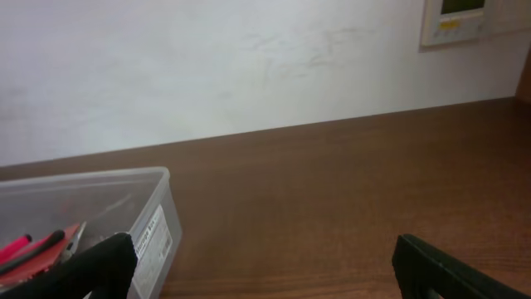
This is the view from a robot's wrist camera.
Input: For alignment with the container located at (120, 199), what lateral step should the arm take? A rough figure will do. Spell it out.
Output: Left: nineteen centimetres
Input: Looking down the gripper's axis, how far ahead of the tips is the container located at (120, 199)? A rough figure will do. Spell it out.
Output: Twenty-two centimetres
